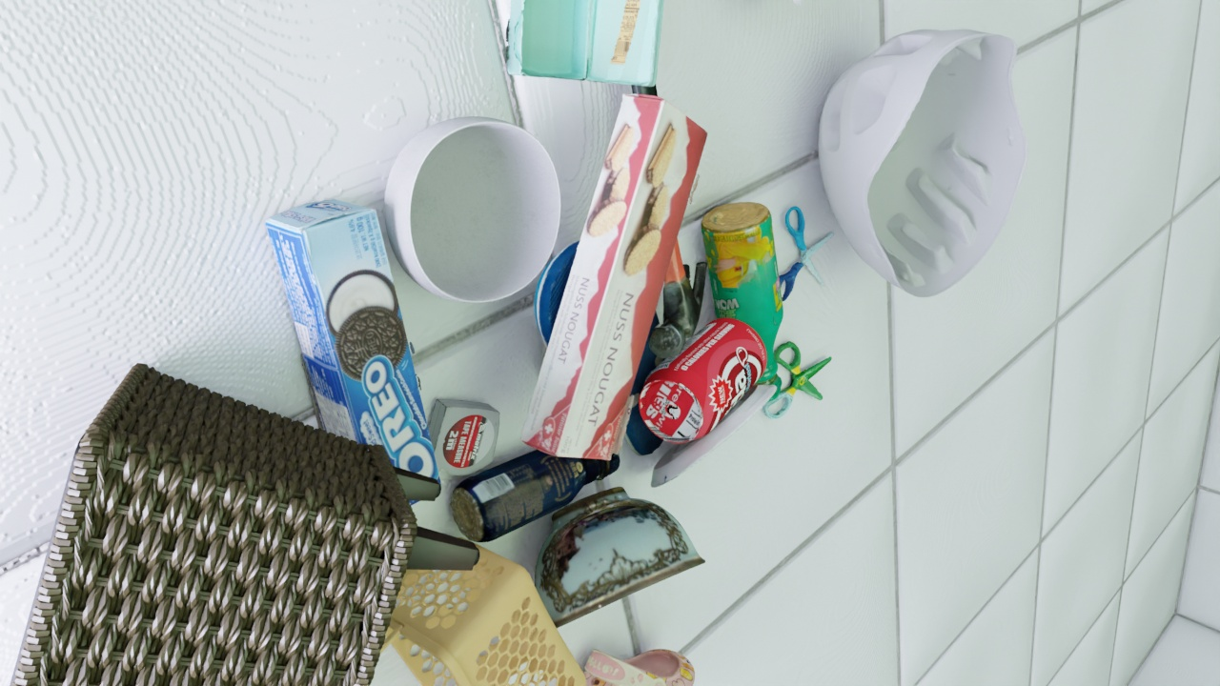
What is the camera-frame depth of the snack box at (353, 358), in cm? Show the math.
Edge pixels: (322, 200), (393, 466)
Actual size across the line of sight ~ 19.5 cm
Size in the image = sqrt((393 - 322)**2 + (466 - 200)**2) = 275 px
Focal length ~ 870 px
Depth = focal length * actual size / size in the image = 870 * 19.5 / 275 = 61.7 cm
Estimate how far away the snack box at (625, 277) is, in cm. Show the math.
Edge pixels: (674, 106), (567, 457)
Actual size across the line of sight ~ 28.0 cm
Size in the image = sqrt((674 - 567)**2 + (457 - 106)**2) = 367 px
Depth = focal length * actual size / size in the image = 870 * 28.0 / 367 = 66.4 cm
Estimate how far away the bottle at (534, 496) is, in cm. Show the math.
Edge pixels: (459, 529), (617, 455)
Actual size across the line of sight ~ 15.3 cm
Size in the image = sqrt((617 - 459)**2 + (529 - 455)**2) = 174 px
Depth = focal length * actual size / size in the image = 870 * 15.3 / 174 = 76.5 cm
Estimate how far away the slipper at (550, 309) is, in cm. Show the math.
Edge pixels: (535, 292), (662, 442)
Actual size across the line of sight ~ 17.5 cm
Size in the image = sqrt((662 - 535)**2 + (442 - 292)**2) = 197 px
Depth = focal length * actual size / size in the image = 870 * 17.5 / 197 = 77.3 cm
